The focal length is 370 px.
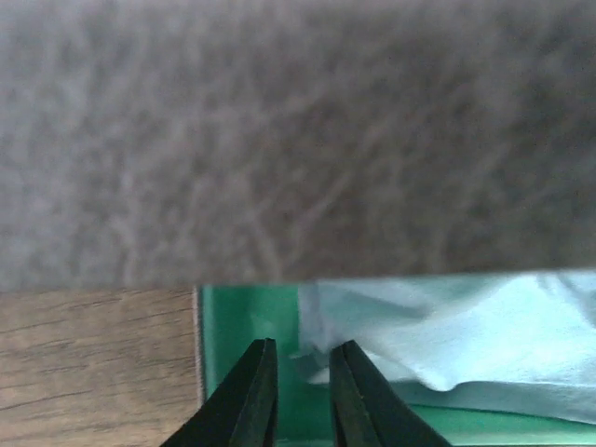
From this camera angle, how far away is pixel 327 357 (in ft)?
0.324

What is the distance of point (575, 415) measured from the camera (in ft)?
0.316

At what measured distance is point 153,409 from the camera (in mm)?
106

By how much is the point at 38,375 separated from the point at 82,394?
14 mm

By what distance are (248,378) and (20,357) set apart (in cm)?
8.0

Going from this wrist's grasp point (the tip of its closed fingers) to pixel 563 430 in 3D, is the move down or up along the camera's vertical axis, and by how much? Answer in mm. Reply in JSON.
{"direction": "down", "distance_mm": 19}

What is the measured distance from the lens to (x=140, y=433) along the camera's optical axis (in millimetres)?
107

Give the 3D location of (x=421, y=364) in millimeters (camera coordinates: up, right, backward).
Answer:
(-38, 33, -99)

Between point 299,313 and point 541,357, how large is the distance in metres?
0.066

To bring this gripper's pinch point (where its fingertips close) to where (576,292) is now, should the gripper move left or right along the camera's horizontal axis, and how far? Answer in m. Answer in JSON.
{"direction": "right", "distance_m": 0.070}

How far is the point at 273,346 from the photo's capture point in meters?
0.088

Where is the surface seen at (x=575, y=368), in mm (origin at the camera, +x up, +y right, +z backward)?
(-38, 73, -96)

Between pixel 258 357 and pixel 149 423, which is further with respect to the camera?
pixel 149 423

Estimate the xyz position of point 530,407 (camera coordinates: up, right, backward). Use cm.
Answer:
(-4.8, 6.1, -9.7)

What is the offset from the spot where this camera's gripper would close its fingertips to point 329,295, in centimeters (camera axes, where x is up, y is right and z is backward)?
(1.7, 0.7, -0.1)

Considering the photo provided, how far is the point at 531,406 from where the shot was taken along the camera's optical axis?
0.097 meters

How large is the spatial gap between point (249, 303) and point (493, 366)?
0.068 m

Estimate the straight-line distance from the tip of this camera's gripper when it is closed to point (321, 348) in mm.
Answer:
6

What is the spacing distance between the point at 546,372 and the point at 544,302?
0.020 meters

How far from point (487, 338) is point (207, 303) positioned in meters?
0.075

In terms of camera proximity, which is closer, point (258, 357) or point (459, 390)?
point (258, 357)

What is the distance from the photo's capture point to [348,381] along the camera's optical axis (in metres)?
0.069

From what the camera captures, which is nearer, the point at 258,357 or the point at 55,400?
the point at 258,357

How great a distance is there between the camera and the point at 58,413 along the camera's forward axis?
0.348ft

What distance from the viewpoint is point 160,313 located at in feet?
0.341
